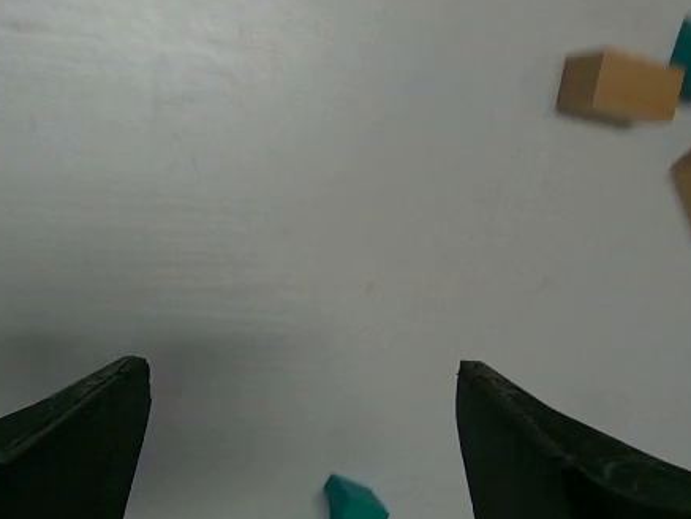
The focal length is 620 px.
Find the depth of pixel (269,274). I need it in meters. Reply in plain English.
The distance from the camera to pixel (269,274) is 0.268 m.
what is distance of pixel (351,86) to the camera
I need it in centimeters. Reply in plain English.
Pixel (351,86) sits 26.7 cm from the camera.
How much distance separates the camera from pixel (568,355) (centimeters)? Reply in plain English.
The range from the camera to pixel (568,355) is 34.1 cm.
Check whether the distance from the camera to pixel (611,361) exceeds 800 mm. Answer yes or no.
No.
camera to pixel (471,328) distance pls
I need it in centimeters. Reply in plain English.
In camera coordinates, pixel (471,328) has a depth of 31.4 cm.
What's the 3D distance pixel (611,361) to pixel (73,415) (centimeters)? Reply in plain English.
From pixel (611,361) to pixel (73,415) it is 32.1 cm.
